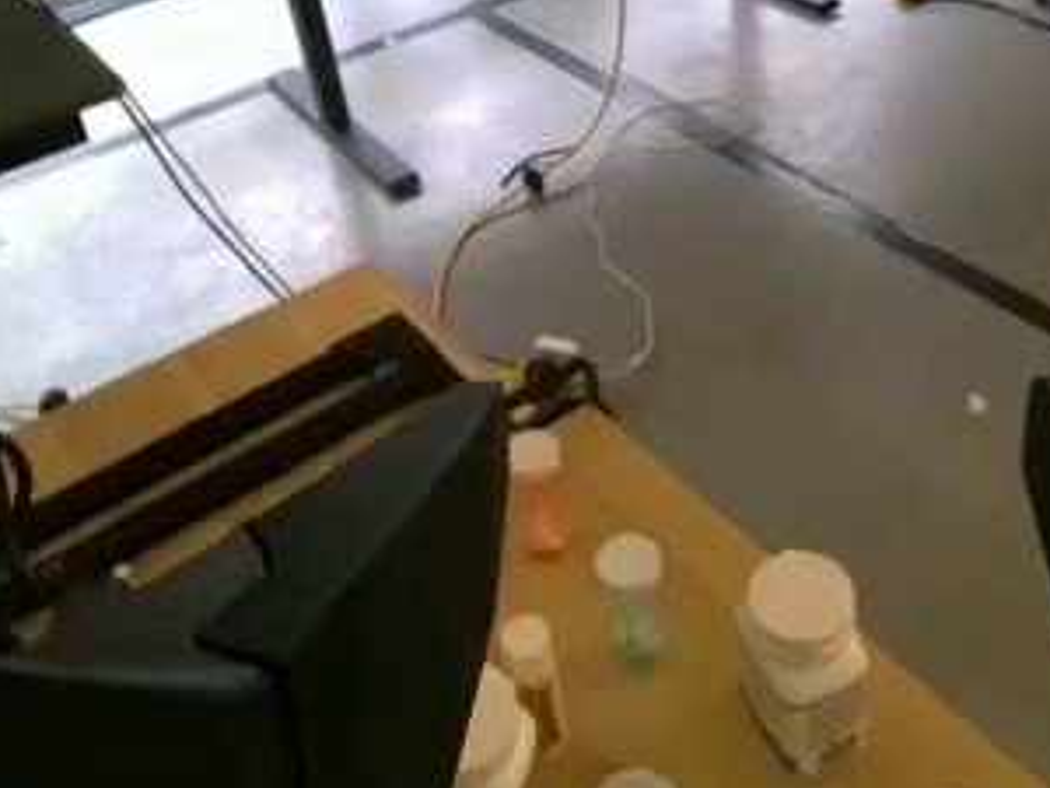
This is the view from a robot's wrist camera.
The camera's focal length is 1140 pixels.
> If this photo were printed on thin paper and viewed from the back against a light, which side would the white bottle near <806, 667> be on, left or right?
left
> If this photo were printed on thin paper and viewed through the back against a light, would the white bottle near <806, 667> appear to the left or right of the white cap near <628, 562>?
left
